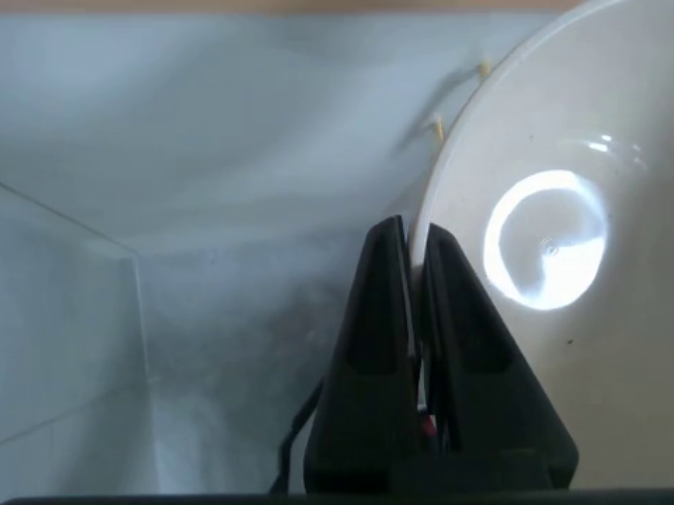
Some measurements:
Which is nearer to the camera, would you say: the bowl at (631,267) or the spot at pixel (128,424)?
The bowl at (631,267)
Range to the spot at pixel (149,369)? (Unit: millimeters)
845 mm
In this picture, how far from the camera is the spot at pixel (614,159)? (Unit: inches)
6.1 in
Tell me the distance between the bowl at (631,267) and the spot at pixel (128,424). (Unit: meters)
0.763 m
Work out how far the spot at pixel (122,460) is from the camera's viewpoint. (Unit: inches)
27.5 in
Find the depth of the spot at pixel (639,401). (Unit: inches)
6.1 in
